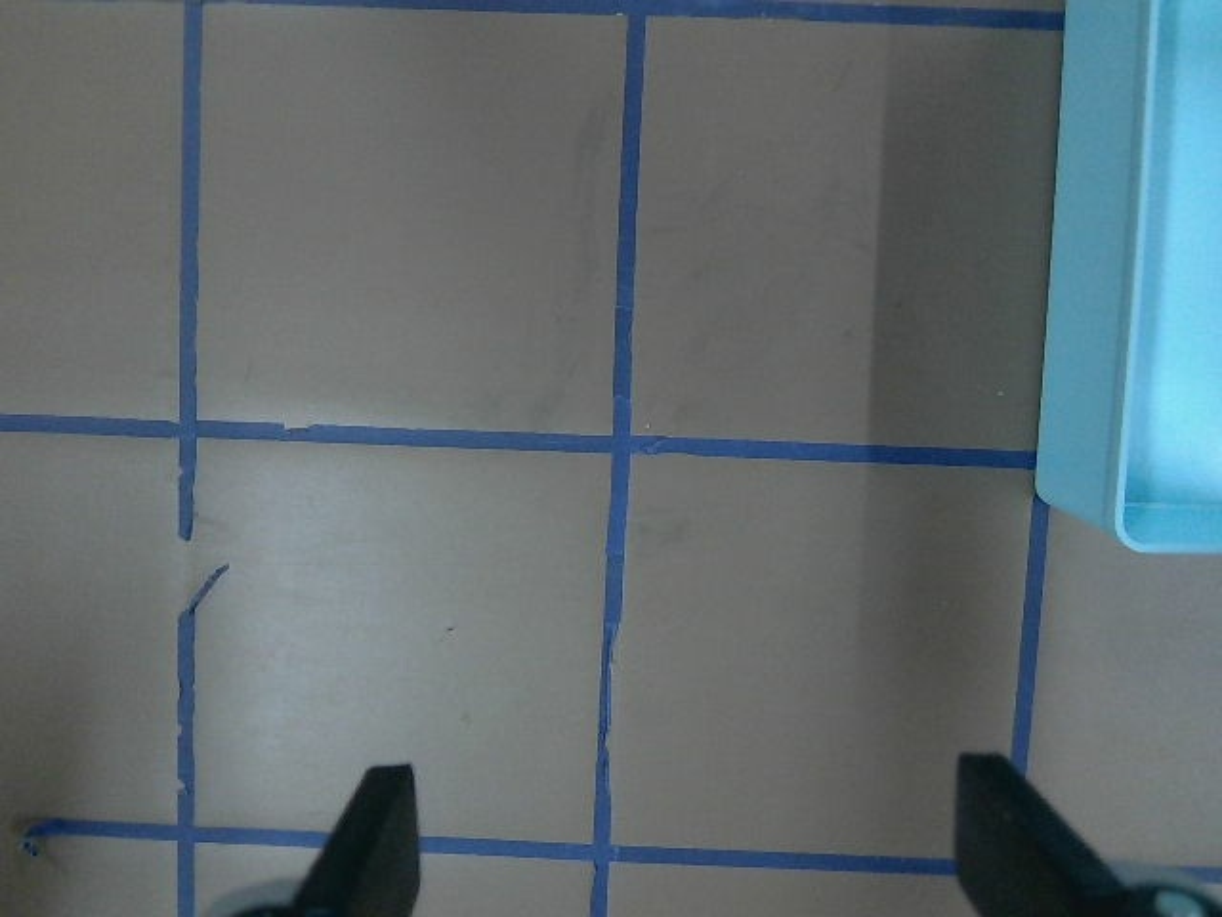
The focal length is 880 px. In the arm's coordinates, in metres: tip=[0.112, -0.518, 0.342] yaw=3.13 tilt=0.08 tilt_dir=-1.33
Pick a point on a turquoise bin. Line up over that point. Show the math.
Turquoise bin: at (1131, 316)
Spot straight below the gripper: (650, 548)
Error right in the picture ≈ 0.217 m
Error up in the picture ≈ 0.116 m
Picture right, in the arm's axes = (cos(yaw), sin(yaw)) = (cos(3.13), sin(3.13)) = (-1.000, 0.012)
Picture up, in the arm's axes = (-sin(yaw), cos(yaw)) = (-0.012, -1.000)
Move = error right × picture right + error up × picture up = 0.217 × (-1.000, 0.012) + 0.116 × (-0.012, -1.000) = (-0.218, -0.113) m
Goal = tip + move = (0.112, -0.518) + (-0.218, -0.113) = (-0.106, -0.631) m
Length of the move = √((-0.218)² + (-0.113)²) = 0.246 m
Lined up before moving (within 0.02 m)? 0.246 ≥ 0.02, so no
